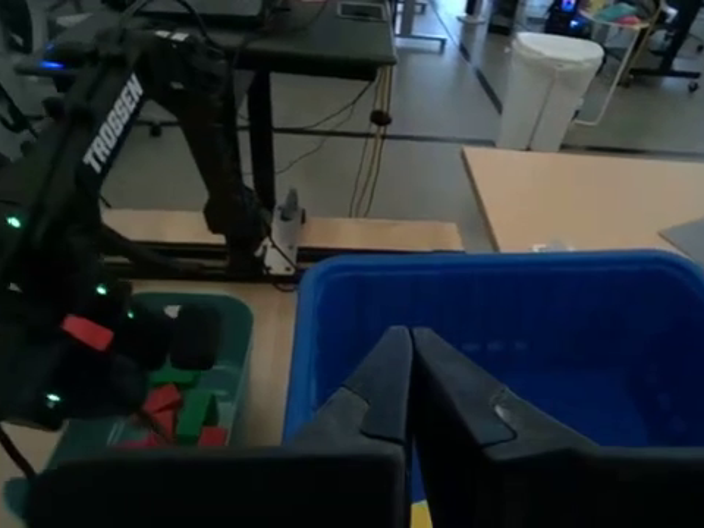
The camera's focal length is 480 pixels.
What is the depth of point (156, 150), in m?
2.441
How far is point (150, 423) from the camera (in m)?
0.563
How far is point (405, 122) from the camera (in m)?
2.971
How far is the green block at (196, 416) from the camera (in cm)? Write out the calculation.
Real size ≈ 4.4 cm
Opposite edges: (180, 413), (217, 421)
Size in the image = √((217 - 180)² + (421 - 413)²) = 38 px
Distance from the camera = focal length · real size / size in the image = 480 · 4.4 / 38 = 55.6 cm
